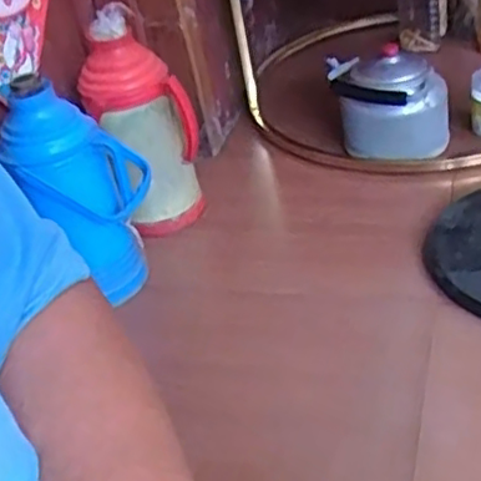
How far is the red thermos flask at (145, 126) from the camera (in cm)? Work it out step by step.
Endpoints: (98, 10), (190, 225)
Real span ≈ 38.7 cm
Apparent span = √((190 - 98)² + (225 - 10)²) = 234 px
Focal length ≈ 750 px
Distance from the camera = focal length · real span / apparent span = 750 · 38.7 / 234 = 124.0 cm
